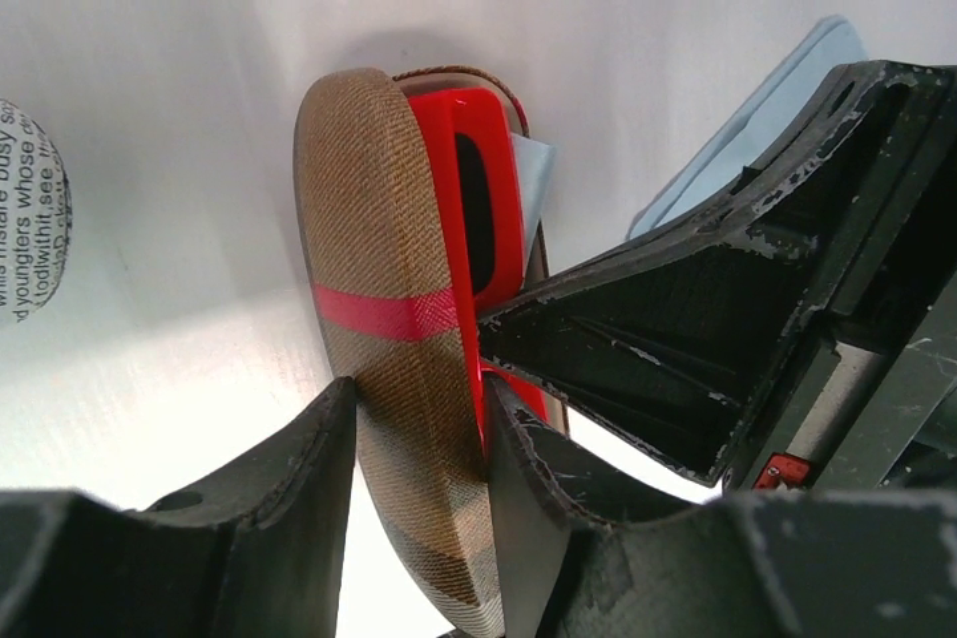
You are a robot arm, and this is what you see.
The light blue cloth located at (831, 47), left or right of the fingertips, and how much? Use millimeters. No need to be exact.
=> right 169 mm
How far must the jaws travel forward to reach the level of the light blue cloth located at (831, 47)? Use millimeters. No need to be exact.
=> 153 mm
